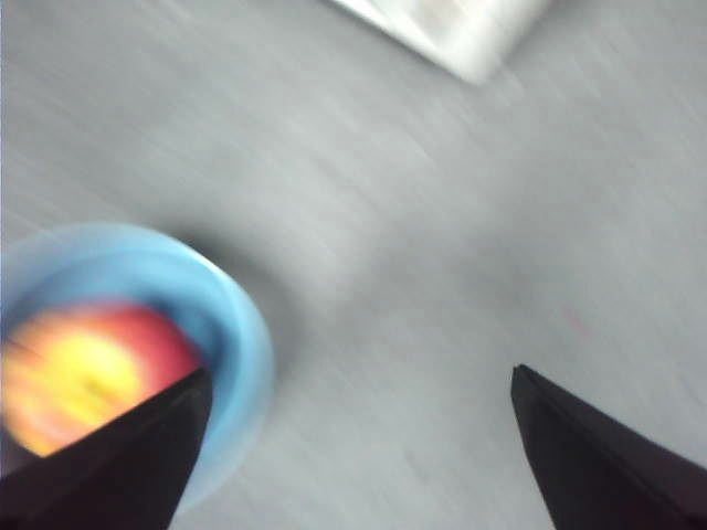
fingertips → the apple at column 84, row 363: 12.9 cm
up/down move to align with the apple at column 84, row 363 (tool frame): down 3.4 cm
